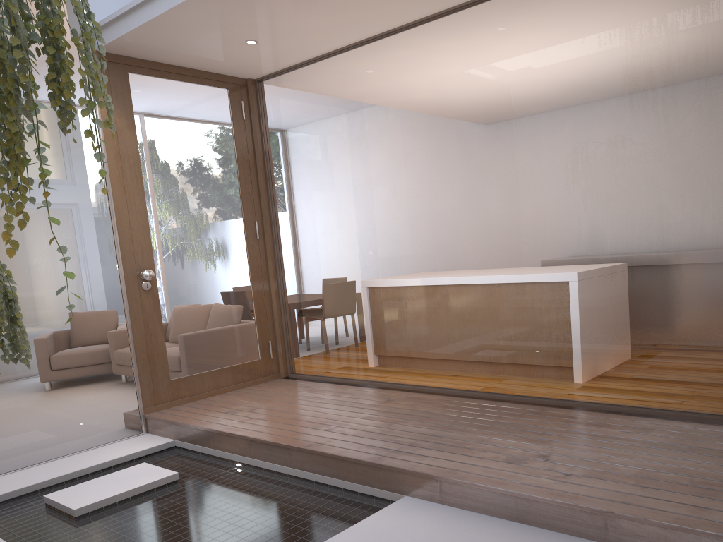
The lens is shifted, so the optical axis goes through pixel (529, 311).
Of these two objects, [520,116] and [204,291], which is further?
[204,291]

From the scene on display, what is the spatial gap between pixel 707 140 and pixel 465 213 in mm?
1573

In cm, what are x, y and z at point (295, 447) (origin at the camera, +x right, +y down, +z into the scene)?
(-125, 74, 323)

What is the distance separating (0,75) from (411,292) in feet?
9.02

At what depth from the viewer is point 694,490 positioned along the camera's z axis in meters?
2.30

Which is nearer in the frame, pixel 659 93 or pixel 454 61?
pixel 659 93

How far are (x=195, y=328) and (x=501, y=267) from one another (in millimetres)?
2487

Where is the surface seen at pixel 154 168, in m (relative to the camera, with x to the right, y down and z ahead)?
(-2.68, -1.01, 4.21)

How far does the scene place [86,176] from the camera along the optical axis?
12.7ft

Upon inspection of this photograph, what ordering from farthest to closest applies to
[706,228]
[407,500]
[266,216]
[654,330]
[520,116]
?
[266,216] > [520,116] > [654,330] > [706,228] > [407,500]

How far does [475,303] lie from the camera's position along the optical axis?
12.7ft

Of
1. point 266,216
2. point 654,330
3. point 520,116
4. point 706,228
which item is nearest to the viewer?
point 706,228

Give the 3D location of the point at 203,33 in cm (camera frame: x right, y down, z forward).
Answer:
(-209, -175, 375)

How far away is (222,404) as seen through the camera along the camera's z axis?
14.1 feet

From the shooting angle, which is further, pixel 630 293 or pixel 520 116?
pixel 520 116

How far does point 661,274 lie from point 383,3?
7.56 feet

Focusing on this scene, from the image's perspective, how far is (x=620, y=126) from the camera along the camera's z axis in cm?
317

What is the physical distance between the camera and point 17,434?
3597mm

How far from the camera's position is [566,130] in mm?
3342

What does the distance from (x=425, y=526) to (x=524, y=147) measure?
216cm

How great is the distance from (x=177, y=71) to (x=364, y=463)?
337 centimetres

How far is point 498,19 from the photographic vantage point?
3483 mm

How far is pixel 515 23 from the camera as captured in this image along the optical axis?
135 inches
